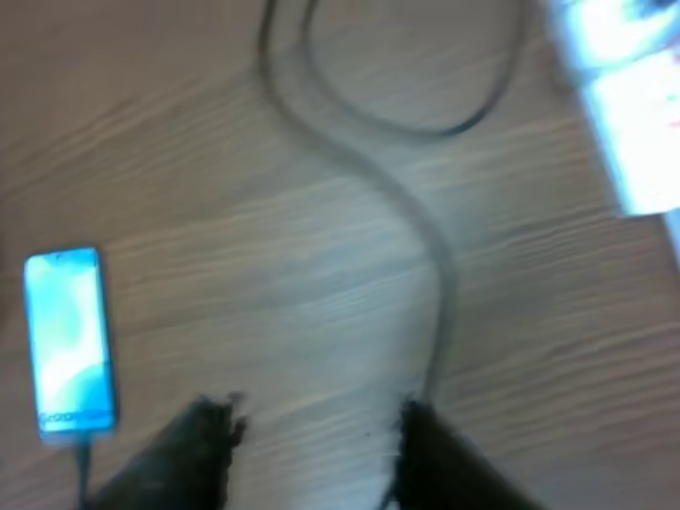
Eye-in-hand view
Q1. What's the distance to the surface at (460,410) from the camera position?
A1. 35.4 centimetres

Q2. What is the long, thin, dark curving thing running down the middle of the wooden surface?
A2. A black cable

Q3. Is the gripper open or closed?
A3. Open

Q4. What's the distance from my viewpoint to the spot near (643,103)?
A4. 31.9 centimetres

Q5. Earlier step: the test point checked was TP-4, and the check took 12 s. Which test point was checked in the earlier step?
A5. The test point checked was TP-4.

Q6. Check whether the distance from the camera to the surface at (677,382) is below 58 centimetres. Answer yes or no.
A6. yes

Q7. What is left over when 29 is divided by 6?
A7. The remainder is 5.

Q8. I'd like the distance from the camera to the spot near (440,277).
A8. 35.9 centimetres

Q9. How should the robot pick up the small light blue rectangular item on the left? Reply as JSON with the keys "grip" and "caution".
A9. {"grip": "hold it by its two long sides", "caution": "squeeze gently and do not pull on the lead at its bottom end"}

